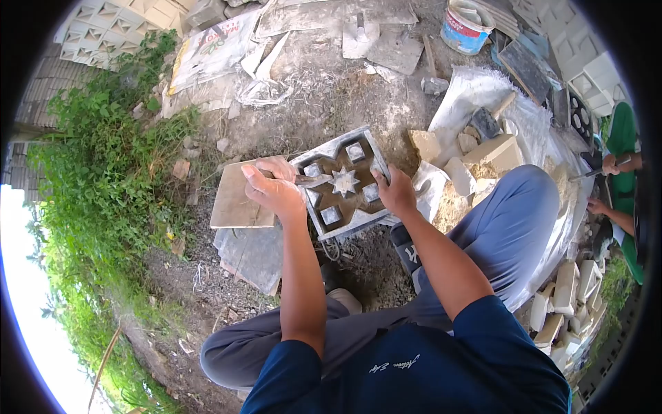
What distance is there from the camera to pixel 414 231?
0.42m

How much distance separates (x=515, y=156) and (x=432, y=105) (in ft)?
1.06

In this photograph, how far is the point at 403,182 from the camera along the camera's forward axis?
1.545 feet

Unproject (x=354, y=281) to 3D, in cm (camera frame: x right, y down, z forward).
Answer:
(9.3, 22.1, 67.5)

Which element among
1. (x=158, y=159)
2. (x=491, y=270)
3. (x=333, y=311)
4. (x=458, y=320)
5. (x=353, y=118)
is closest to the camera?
(x=458, y=320)

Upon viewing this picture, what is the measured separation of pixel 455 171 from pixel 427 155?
101mm

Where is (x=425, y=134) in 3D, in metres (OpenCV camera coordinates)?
(0.303, -0.243, 0.568)

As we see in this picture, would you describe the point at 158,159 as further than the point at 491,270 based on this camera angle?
Yes

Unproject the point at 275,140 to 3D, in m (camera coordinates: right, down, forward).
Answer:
(-0.179, -0.258, 0.699)

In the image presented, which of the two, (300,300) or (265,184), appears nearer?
(265,184)

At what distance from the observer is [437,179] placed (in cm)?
53.9

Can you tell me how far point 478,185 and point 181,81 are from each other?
4.697 ft

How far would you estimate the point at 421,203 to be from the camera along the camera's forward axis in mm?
583

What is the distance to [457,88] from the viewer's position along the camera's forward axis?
19.69 inches

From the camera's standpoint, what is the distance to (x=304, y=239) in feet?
1.13

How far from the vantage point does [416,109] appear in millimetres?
587

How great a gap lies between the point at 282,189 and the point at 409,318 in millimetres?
377

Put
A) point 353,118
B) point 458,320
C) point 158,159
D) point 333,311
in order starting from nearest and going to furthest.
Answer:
1. point 458,320
2. point 333,311
3. point 353,118
4. point 158,159

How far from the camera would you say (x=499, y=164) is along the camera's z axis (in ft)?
1.67

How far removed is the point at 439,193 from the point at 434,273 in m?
0.32

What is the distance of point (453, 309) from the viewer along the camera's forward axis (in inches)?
10.44

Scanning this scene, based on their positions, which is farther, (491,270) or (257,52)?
(257,52)

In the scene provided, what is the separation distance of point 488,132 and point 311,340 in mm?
759
